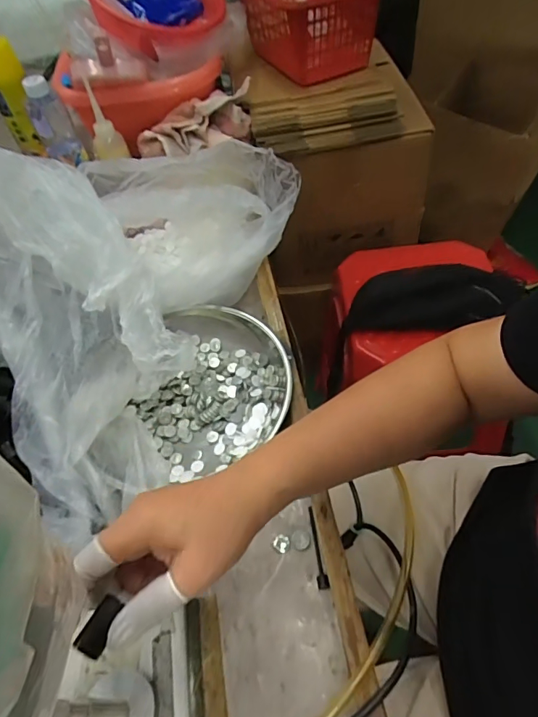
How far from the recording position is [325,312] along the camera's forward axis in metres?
1.046

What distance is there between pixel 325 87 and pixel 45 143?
46.6 cm

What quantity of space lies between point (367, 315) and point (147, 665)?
1.795 feet

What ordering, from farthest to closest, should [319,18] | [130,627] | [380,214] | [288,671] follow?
[380,214], [319,18], [288,671], [130,627]

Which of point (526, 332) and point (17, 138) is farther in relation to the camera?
point (17, 138)

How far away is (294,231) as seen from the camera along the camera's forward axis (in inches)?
36.38

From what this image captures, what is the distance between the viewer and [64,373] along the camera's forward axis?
46.1 centimetres

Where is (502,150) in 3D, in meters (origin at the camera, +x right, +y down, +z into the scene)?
(0.604, -0.538, 1.162)

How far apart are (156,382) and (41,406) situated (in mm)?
111

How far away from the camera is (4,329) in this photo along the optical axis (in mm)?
463

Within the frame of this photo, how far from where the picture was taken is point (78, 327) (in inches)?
19.73

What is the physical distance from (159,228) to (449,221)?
952mm

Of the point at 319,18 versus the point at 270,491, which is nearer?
the point at 270,491

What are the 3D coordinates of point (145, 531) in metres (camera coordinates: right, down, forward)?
(-0.070, 0.098, 0.274)

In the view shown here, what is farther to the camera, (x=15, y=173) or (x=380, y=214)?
(x=380, y=214)

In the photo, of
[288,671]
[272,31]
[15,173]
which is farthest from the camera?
[272,31]

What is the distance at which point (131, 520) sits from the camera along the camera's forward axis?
0.913ft

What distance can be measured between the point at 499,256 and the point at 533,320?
1287 millimetres

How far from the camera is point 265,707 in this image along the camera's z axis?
1.194 ft

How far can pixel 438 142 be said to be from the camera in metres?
1.053

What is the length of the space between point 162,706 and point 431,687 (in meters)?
0.267

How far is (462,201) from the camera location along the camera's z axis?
126.0 centimetres

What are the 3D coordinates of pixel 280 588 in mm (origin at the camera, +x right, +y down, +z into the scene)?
(10, 197, 409)
